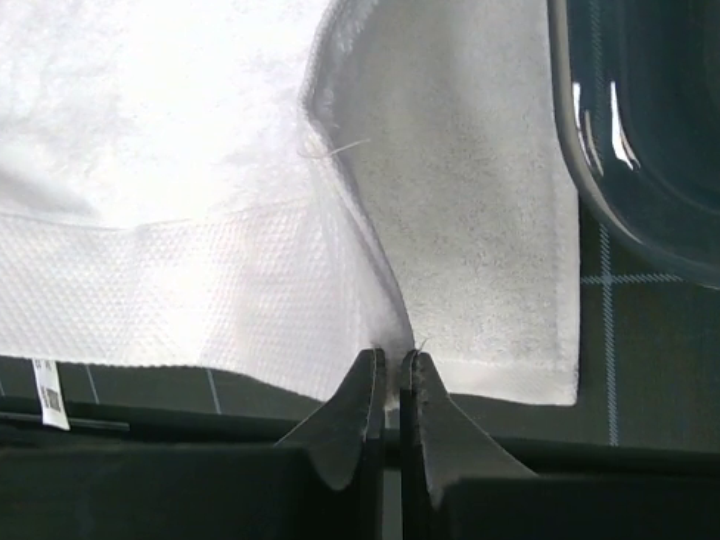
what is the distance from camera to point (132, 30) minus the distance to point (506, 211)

About 67mm further away.

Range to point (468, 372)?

Maybe 244mm.

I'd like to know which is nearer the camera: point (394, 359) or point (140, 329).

Point (394, 359) is nearer the lens.

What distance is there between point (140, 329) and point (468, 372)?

Close to 167mm.

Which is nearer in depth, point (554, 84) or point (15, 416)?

Going with point (554, 84).

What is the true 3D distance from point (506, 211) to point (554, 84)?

Estimated: 48mm.

